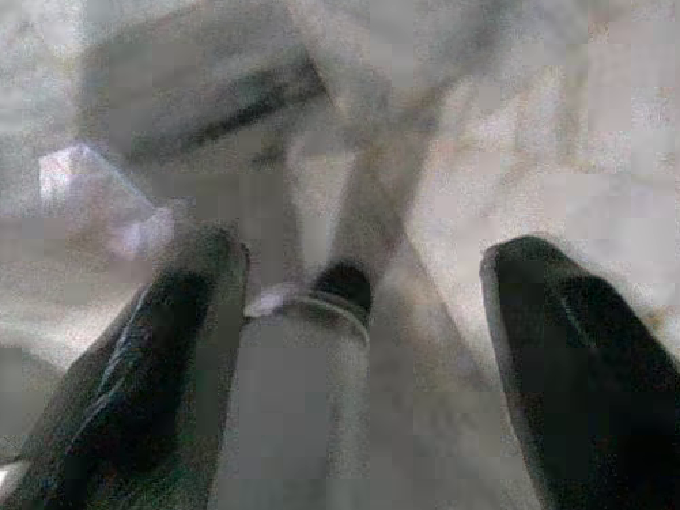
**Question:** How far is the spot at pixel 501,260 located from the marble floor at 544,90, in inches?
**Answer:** 24.1

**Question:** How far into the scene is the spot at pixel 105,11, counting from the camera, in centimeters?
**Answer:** 65.8

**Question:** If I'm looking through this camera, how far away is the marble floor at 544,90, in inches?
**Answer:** 25.1

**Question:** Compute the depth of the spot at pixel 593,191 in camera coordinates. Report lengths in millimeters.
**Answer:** 637

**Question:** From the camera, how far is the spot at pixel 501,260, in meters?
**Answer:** 0.097

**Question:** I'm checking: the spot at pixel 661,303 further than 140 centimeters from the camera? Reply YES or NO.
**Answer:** NO

